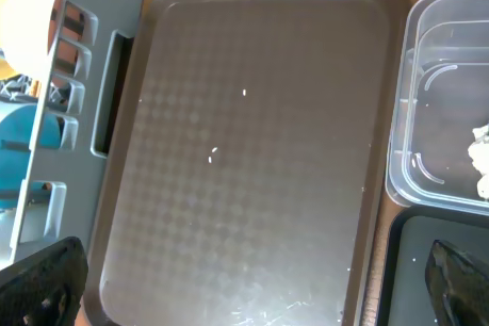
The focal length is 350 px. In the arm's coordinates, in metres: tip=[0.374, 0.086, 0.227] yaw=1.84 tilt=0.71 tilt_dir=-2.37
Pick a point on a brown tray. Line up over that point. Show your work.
Brown tray: pixel (229, 251)
Going straight down, the gripper lands at: (351, 225)
Offset right in the picture ≈ -0.117 m
Offset up in the picture ≈ -0.029 m
Picture right, in the arm's axes = (cos(yaw), sin(yaw)) = (cos(1.84), sin(1.84)) = (-0.266, 0.964)
Picture up, in the arm's axes = (-sin(yaw), cos(yaw)) = (-0.964, -0.266)
Move = offset right · picture right + offset up · picture up = -0.117 · (-0.266, 0.964) + (-0.029) · (-0.964, -0.266) = (0.059, -0.105) m
Goal = tip + move = (0.374, 0.086) + (0.059, -0.105) = (0.433, -0.019) m
Distance to move = √(0.059² + (-0.105)²) = 0.120 m
Lined up before the move (within 0.02 m)? 0.120 ≥ 0.02, so no
